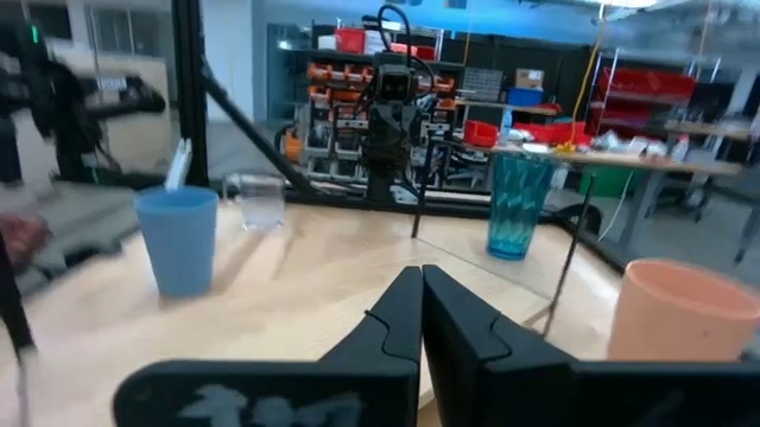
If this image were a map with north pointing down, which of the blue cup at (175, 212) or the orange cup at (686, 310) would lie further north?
The orange cup

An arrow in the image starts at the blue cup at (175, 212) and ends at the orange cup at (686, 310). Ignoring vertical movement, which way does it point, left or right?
Right

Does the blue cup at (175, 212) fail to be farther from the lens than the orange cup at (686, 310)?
No

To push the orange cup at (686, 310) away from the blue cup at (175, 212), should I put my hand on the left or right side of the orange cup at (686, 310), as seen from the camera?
Left

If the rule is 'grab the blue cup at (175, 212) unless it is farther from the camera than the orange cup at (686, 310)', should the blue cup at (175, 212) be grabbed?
No

